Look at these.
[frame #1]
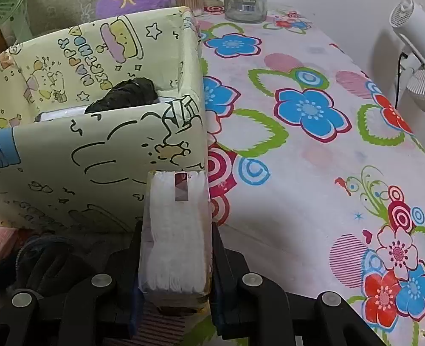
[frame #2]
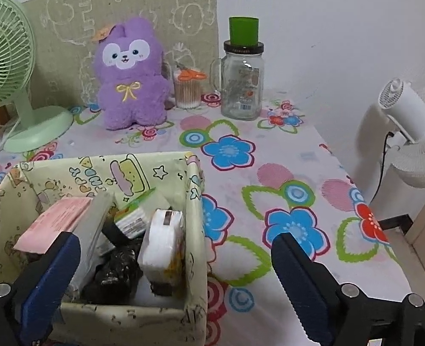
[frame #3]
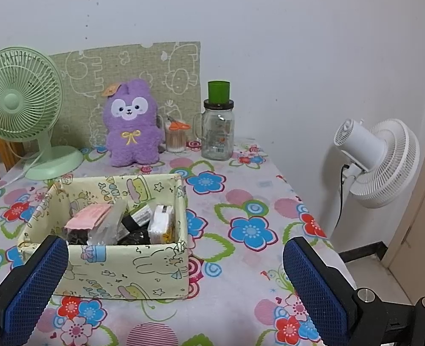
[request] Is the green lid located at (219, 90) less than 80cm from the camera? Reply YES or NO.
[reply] YES
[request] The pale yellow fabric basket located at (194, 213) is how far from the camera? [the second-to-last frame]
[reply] About 18.2cm
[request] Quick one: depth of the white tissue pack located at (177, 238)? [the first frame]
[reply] About 8.8cm
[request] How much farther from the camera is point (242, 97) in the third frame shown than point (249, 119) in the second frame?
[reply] 24.2cm
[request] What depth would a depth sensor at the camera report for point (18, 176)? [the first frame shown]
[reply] About 10.8cm
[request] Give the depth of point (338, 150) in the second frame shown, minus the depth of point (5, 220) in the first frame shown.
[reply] 59.8cm
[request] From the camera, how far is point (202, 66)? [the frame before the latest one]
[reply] About 54.9cm
